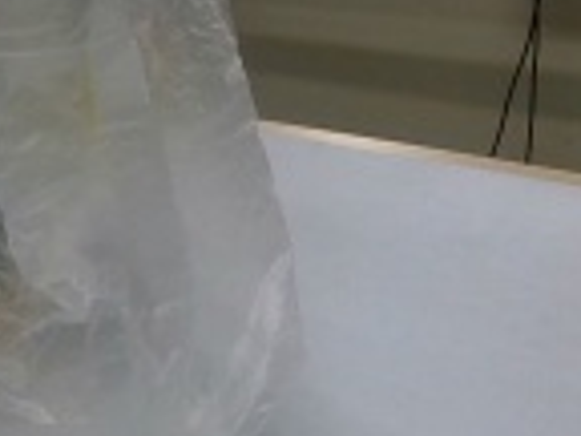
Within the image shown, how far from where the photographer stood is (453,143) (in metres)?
1.680

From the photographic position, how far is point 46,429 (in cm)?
21.0

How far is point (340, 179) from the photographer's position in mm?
489

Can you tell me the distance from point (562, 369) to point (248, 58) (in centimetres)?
154.5

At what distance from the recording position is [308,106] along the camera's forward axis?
179.0cm

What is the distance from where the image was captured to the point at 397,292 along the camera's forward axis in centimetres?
37.7

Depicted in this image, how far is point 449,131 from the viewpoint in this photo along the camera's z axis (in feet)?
5.496

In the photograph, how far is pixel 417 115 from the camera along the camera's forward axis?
1691 millimetres

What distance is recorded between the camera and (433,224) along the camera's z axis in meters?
0.439

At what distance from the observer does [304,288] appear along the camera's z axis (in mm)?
381

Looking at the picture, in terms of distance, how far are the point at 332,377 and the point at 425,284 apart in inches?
3.20

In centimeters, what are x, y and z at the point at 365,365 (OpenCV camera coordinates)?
(2.7, 5.5, 32.8)

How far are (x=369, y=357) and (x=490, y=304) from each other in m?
0.064

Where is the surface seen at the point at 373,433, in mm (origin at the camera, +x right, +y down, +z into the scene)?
(26, 71, 290)

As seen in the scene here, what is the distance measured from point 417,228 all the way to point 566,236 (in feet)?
0.217

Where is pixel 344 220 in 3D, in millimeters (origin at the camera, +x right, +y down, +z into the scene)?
(25, 1, 443)

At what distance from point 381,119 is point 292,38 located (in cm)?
23.5
